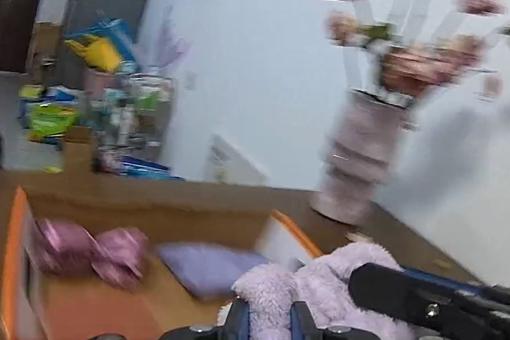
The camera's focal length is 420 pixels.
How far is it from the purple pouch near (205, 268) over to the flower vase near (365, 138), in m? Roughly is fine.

0.41 metres

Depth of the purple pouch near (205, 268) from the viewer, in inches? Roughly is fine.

17 inches

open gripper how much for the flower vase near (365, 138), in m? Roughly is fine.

0.11 metres

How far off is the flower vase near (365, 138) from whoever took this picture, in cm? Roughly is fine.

72 centimetres

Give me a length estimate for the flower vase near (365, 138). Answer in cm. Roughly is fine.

24 centimetres

